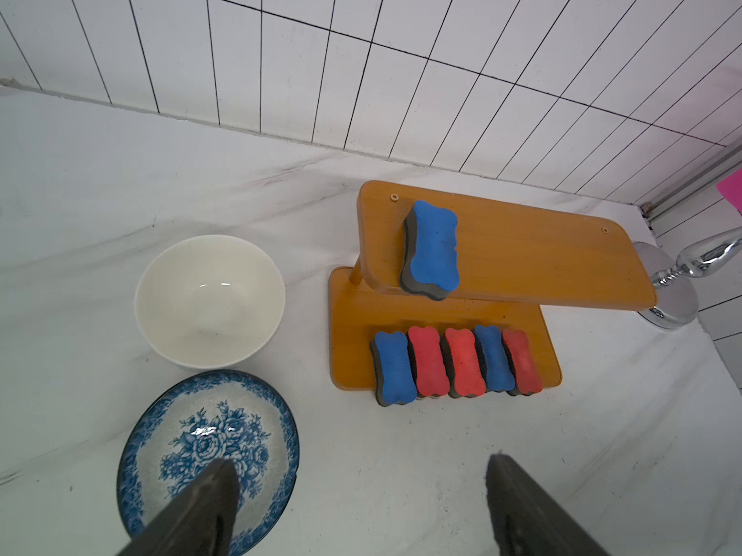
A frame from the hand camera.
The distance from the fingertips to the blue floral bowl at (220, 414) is 21.9cm.
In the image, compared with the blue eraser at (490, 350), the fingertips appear lower.
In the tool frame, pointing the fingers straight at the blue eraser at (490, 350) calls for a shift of 15.4cm to the right and 13.2cm down.
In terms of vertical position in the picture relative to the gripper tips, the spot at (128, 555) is further down.
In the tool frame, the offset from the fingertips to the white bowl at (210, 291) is 14.4cm to the left, 6.3cm down and 22.9cm forward.
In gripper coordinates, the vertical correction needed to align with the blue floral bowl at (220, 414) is 12.7cm down.
